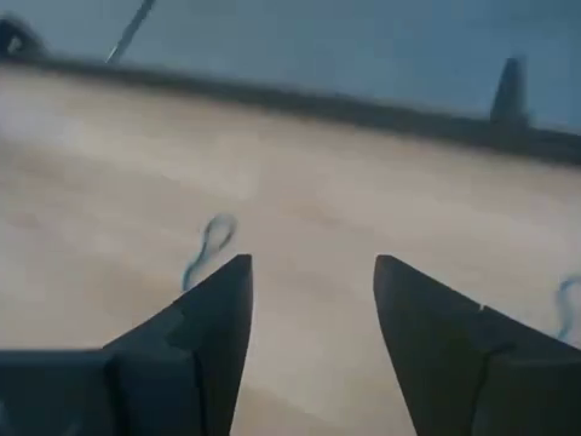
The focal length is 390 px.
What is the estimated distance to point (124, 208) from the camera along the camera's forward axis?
0.396m

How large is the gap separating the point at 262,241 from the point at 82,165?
24.2 centimetres

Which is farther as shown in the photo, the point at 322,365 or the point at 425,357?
the point at 322,365

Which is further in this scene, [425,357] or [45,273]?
[45,273]

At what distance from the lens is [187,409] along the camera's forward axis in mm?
53

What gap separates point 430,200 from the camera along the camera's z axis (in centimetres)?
32.2

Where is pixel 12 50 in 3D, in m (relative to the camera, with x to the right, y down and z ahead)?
(-0.398, -0.240, 0.543)

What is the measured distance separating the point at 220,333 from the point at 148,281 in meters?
0.311

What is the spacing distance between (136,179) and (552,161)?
37.8cm

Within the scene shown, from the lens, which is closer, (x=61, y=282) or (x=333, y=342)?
(x=333, y=342)

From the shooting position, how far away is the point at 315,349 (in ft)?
0.978

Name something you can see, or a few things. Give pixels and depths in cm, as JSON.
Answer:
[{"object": "tabletop", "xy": [374, 182], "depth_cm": 34.0}]

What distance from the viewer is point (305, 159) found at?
1.204 feet

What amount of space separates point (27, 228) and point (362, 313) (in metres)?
0.367

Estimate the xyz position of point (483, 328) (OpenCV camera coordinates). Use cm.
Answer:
(3.3, 1.9, 6.9)

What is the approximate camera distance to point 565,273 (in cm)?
27.8

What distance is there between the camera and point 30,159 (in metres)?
0.461

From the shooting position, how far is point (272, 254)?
1.104ft
